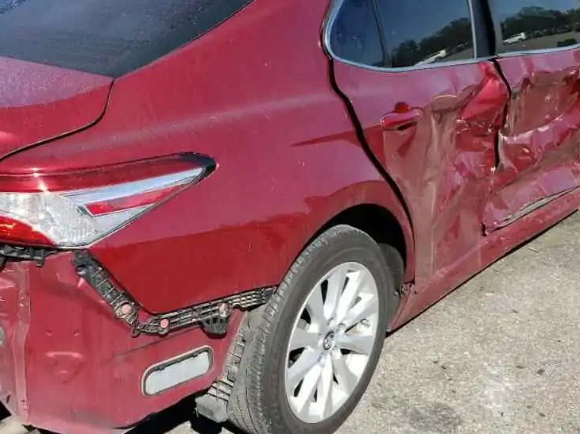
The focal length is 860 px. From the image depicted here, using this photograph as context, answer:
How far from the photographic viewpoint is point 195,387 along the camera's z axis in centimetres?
248

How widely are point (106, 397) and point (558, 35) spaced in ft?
9.53

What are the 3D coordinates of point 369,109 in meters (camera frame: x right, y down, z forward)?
(0.26, -0.36, 2.86)

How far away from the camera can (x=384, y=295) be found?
10.1ft

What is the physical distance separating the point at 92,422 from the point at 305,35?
136 centimetres

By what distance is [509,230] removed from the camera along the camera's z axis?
3904mm

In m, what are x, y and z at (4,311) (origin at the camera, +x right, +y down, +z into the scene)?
(-0.74, 0.25, 2.18)

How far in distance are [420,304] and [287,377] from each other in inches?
34.6

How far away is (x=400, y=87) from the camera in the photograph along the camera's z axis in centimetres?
302

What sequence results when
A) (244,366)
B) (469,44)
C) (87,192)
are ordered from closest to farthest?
(87,192), (244,366), (469,44)

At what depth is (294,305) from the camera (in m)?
2.60

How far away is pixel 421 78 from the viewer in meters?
3.14

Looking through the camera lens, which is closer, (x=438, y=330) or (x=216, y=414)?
(x=216, y=414)

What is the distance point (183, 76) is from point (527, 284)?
99.4 inches

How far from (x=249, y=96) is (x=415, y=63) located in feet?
2.88

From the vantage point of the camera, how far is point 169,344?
2.34 metres

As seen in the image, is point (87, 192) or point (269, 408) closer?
point (87, 192)

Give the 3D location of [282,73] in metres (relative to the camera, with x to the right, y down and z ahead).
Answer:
(-0.02, -0.44, 2.63)

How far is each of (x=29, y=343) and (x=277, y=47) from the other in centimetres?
117

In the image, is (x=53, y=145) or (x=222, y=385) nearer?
(x=53, y=145)

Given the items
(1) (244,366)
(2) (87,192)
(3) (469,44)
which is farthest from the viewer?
(3) (469,44)

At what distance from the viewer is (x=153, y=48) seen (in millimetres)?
2491

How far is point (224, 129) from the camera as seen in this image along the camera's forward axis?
2405 millimetres
